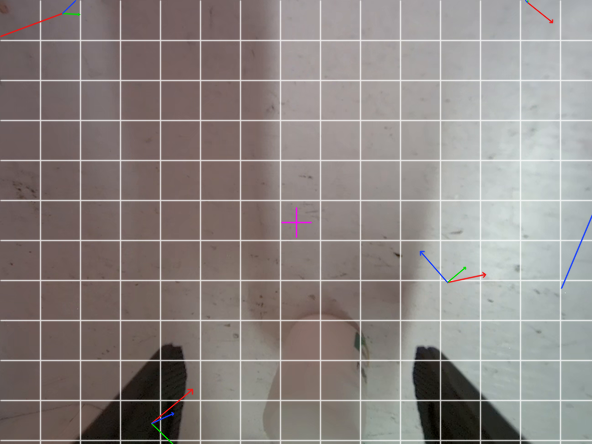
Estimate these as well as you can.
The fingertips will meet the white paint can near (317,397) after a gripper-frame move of 0.3 cm right, 0.4 cm down and 0.7 cm back.
